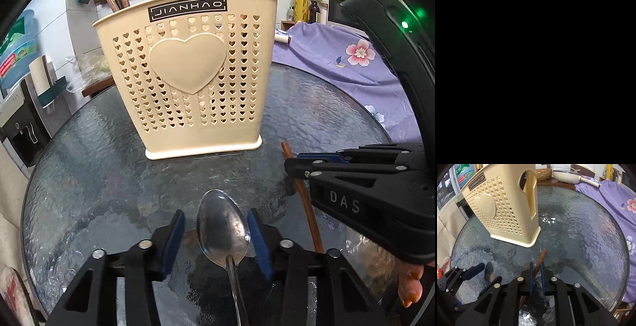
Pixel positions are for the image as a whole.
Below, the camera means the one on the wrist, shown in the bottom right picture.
Operator: How far off is the spoon seen at (489, 272) from whoever took this picture? Roughly is fine.
Robot: Around 5 inches.
Operator: How far does the spot at pixel (535, 220) lie from the point of view of this shot? Roughly is fine.
Robot: I'd say 5 inches.
Operator: Compute the norm of the vector from the spoon seen at (489, 272) to the spot at pixel (490, 206). Roughly is fine.
Robot: About 5 inches.
Operator: What's the z-distance of the spot at pixel (536, 302) from the camera? Roughly is fine.
Robot: That's 4 inches.
Operator: I wonder if the spot at pixel (480, 278) is further away from the camera than the spot at pixel (490, 206). (Y/N)
Robot: Y
